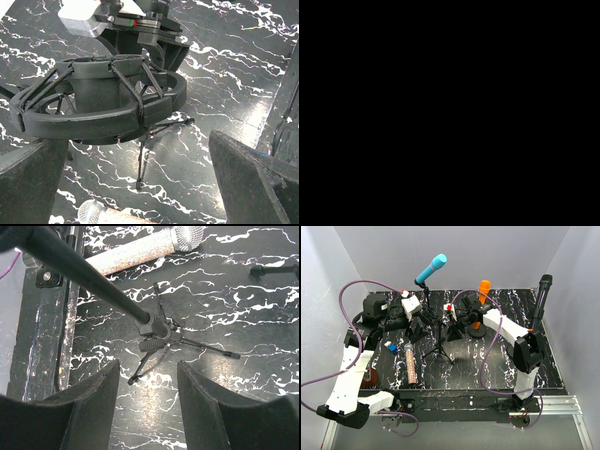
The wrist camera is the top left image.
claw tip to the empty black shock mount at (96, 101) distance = 5 centimeters
